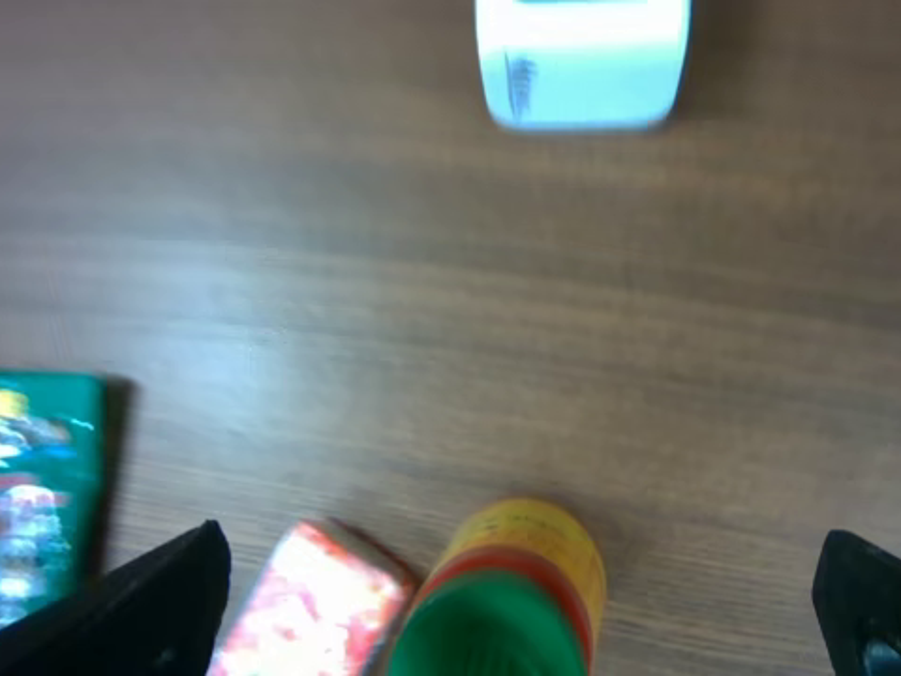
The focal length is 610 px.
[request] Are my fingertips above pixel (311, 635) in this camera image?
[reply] yes
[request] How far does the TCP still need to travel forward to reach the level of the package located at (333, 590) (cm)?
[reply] 11.0 cm
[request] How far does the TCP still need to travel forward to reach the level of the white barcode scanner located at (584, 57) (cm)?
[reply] 21.4 cm
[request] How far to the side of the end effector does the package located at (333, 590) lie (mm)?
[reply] left by 78 mm
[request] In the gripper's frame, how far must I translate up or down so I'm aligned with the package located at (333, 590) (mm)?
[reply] down by 126 mm
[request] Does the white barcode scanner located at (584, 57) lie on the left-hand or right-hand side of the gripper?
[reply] right
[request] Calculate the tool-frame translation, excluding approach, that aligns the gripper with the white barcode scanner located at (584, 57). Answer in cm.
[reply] right by 2.6 cm, up by 7.2 cm
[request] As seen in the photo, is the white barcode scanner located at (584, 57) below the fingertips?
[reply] no
